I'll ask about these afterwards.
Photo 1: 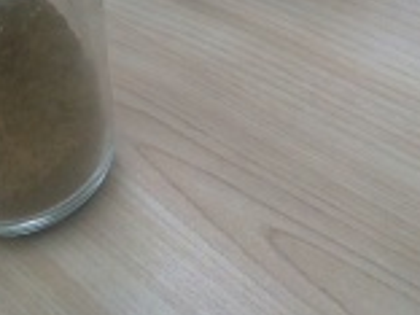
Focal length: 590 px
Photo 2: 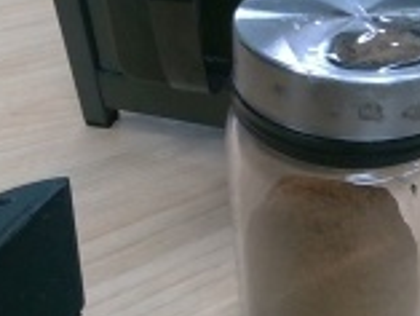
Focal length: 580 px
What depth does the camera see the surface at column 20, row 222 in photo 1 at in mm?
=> 128
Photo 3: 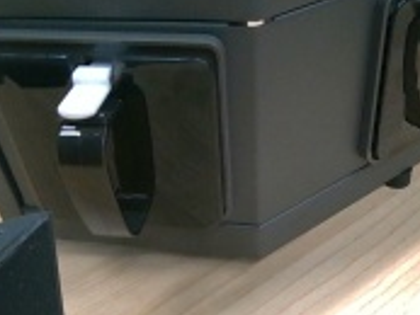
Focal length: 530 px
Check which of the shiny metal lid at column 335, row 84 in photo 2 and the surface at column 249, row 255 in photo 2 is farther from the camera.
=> surface at column 249, row 255 in photo 2
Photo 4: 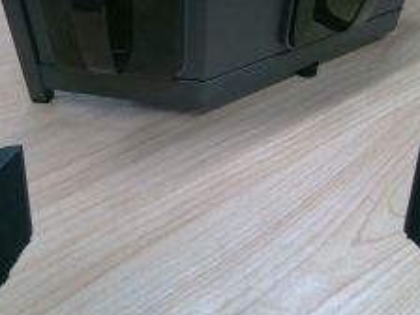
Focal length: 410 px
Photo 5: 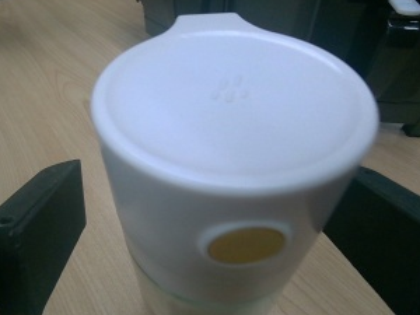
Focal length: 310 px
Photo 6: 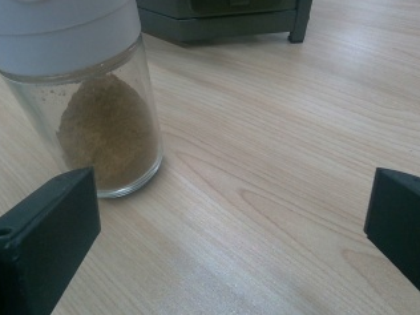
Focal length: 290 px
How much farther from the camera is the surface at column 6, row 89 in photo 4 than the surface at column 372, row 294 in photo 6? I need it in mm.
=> 177
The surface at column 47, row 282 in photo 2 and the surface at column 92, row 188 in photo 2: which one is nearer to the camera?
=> surface at column 47, row 282 in photo 2
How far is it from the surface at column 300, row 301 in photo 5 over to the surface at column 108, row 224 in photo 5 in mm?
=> 120
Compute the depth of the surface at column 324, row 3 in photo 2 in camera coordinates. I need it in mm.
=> 130
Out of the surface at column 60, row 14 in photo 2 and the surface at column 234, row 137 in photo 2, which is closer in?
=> surface at column 234, row 137 in photo 2
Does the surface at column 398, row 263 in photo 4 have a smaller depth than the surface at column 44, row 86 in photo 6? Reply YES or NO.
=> NO
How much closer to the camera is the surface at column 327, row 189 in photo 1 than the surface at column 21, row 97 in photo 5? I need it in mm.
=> 126
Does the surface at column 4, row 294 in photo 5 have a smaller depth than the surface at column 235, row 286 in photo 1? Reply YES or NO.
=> YES
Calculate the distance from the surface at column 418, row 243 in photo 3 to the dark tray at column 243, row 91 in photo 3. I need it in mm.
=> 127
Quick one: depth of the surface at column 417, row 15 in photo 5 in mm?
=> 188
